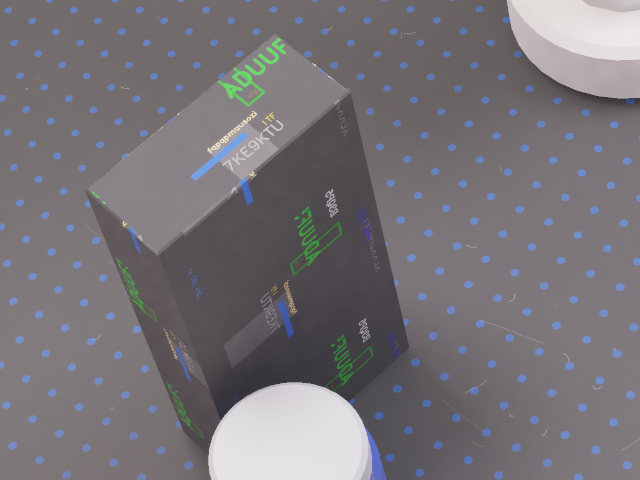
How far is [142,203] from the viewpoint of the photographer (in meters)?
0.814

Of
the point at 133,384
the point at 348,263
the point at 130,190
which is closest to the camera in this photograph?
the point at 130,190

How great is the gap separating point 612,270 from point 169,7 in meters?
0.246

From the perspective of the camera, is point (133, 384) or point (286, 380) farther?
point (133, 384)

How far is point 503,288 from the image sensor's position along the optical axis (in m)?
0.982

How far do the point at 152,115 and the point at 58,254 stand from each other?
0.258 feet

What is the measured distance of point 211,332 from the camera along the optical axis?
856 mm

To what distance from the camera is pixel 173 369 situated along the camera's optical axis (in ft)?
2.961

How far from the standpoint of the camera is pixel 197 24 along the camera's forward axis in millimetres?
1080

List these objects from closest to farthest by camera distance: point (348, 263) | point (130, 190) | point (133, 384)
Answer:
point (130, 190)
point (348, 263)
point (133, 384)

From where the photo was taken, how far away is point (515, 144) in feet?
3.345

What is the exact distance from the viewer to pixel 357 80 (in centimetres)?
105.0

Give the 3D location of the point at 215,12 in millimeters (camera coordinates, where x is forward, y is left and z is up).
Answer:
(1082, 47, 102)

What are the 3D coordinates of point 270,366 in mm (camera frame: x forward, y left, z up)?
(901, 19, -47)

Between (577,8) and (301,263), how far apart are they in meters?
0.208

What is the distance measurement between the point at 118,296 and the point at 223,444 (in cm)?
17.0

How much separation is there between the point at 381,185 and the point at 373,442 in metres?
0.180

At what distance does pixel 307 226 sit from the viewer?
2.820ft

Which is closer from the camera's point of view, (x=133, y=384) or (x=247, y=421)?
(x=247, y=421)

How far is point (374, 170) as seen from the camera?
1023 mm

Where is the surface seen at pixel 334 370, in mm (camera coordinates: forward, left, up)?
(939, -6, -51)

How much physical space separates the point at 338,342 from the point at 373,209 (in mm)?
67

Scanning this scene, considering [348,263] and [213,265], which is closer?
[213,265]
